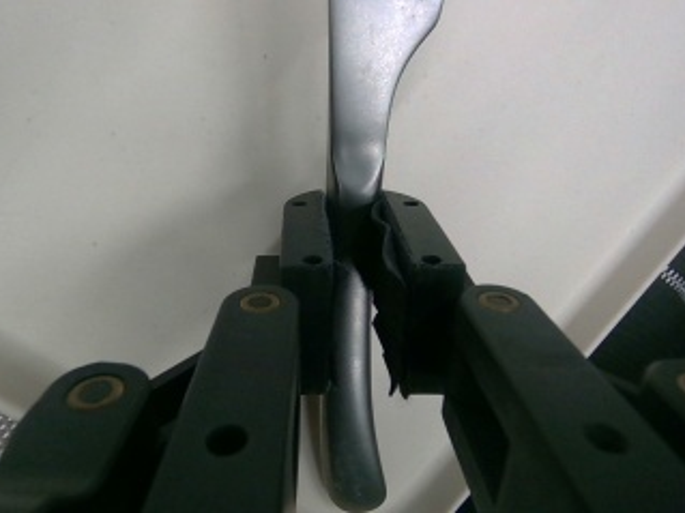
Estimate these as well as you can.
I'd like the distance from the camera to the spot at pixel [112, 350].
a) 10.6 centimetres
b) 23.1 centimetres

a

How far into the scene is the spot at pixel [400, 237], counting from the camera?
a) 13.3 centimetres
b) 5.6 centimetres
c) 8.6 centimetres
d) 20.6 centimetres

c

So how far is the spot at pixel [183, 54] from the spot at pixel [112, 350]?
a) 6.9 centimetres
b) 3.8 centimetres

a

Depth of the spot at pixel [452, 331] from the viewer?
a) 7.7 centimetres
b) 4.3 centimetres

a

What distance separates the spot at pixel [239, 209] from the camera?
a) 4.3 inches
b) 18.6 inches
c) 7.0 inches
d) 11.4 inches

a

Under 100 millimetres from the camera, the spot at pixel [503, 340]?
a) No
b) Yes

b

